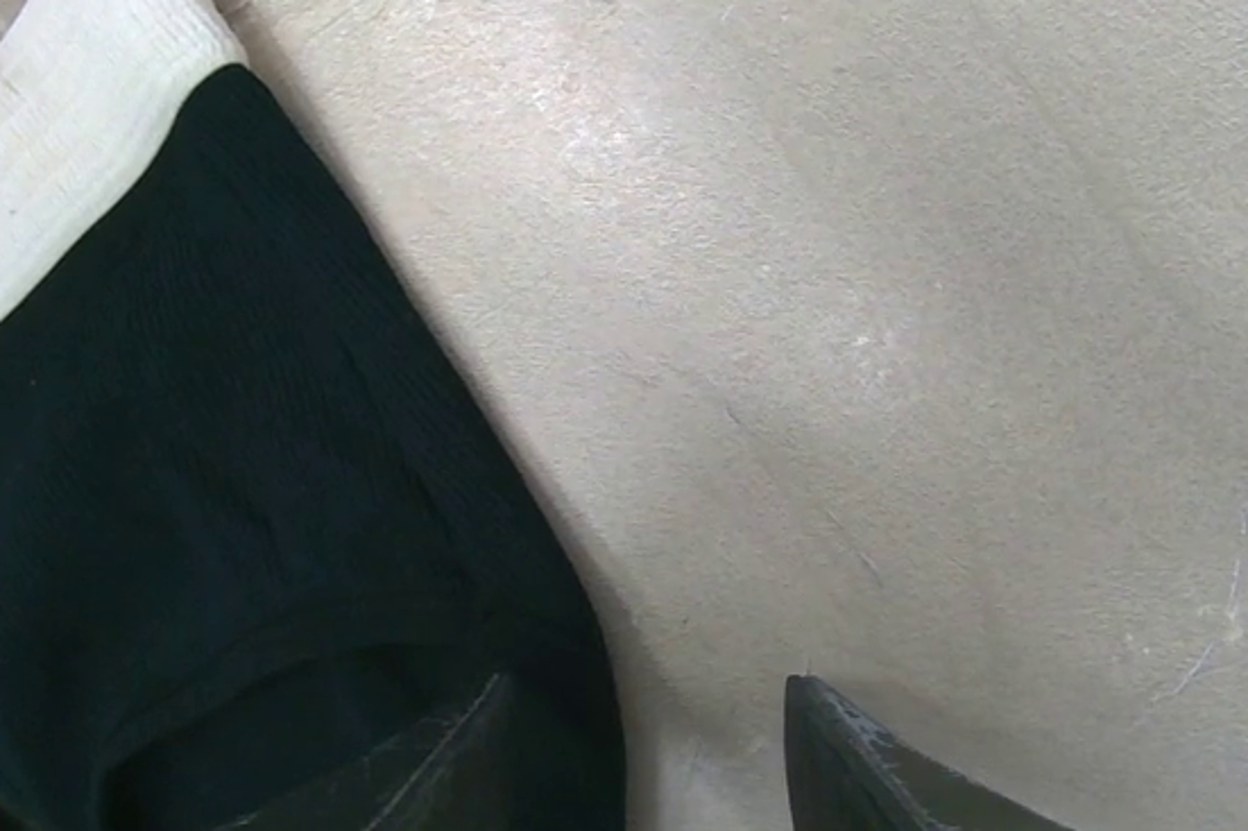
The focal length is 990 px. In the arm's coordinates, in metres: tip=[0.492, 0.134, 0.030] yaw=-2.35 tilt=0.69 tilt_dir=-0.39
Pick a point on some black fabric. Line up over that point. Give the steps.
Black fabric: pixel (184, 551)
Going straight down, the gripper lands at: (673, 659)
Error right in the picture ≈ -0.093 m
Error up in the picture ≈ 0.013 m
Picture right, in the arm's axes = (cos(yaw), sin(yaw)) = (cos(-2.35), sin(-2.35)) = (-0.703, -0.711)
Picture up, in the arm's axes = (-sin(yaw), cos(yaw)) = (0.711, -0.703)
Move = error right × picture right + error up × picture up = -0.093 × (-0.703, -0.711) + 0.013 × (0.711, -0.703) = (0.075, 0.057) m
Target = tip + move = (0.492, 0.134) + (0.075, 0.057) = (0.567, 0.191) m
Distance to move = √(0.075² + 0.057²) = 0.094 m
Already lined up (within 0.02 m)? 0.094 ≥ 0.02, so no
